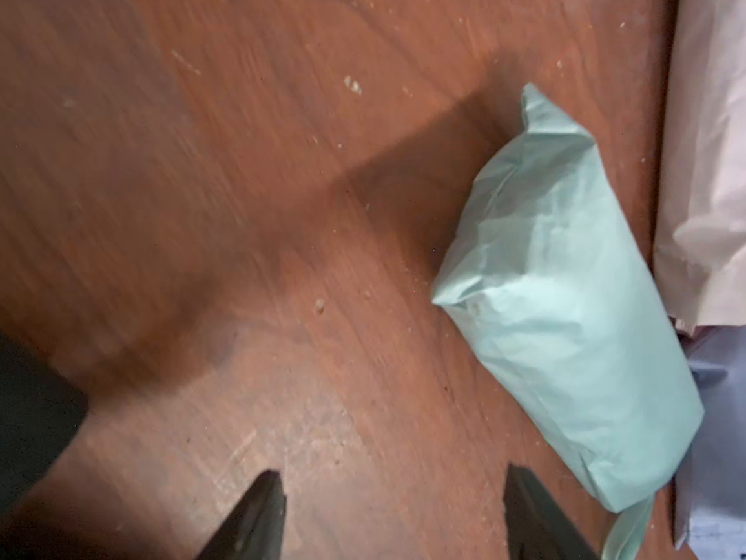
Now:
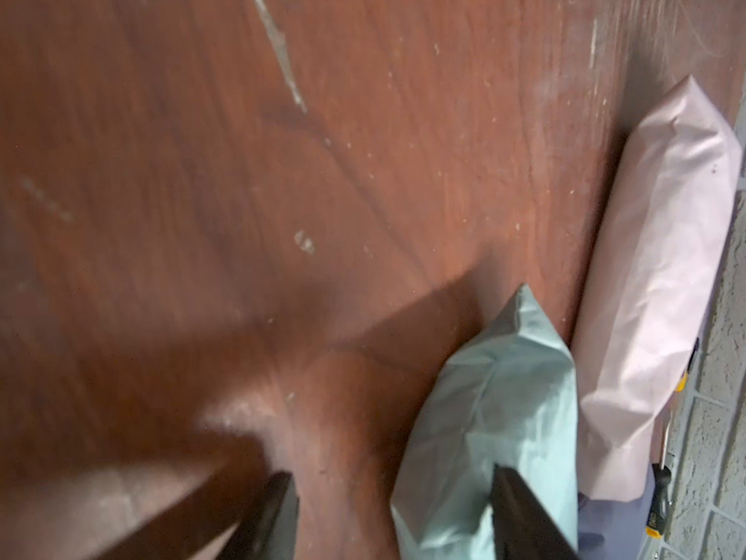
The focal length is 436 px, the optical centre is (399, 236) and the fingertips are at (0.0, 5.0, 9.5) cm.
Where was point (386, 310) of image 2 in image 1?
[435, 141]
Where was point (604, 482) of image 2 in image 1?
[708, 306]
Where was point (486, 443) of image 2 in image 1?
[497, 225]
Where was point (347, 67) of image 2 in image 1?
out of view
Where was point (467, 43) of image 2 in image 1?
out of view
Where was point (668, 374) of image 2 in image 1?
out of view
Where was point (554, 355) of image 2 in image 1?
[570, 141]
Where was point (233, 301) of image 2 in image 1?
[310, 129]
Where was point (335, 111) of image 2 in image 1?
out of view
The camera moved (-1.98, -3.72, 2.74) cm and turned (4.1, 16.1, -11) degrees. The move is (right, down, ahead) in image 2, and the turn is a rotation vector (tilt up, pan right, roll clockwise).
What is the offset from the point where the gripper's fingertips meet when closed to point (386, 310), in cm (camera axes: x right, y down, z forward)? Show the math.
Same point in image 1: (435, 141)
Lens distortion: small, but non-square pixels can throw off triangulation
Depth ≈ 11.2 cm
Right of the camera = (x - centre x) × depth / focal length = (386 - 399) × 11.2 / 436 = -0.3 cm
Down from the camera = (y - centre y) × depth / focal length = (310 - 236) × 11.2 / 436 = 1.9 cm
From the fingertips = (right, down, depth) - fingertips = (-0.3, 1.9, 11.2) - (0.0, 5.0, 9.5) = (-0.3, -3.1, 1.7) cm
Is that point where the fingertips would close? no
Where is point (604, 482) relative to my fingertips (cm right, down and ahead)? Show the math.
Same point in image 1: (708, 306)
Lens distortion: small, but non-square pixels can throw off triangulation
Depth ≈ 19.3 cm
Right of the camera ≈ 9.1 cm
Down from the camera ≈ 10.2 cm
From the fingertips = (right, down, depth) - fingertips = (9.1, 10.2, 19.3) - (0.0, 5.0, 9.5) = (9.1, 5.2, 9.8) cm
Is that point where the fingertips would close? no
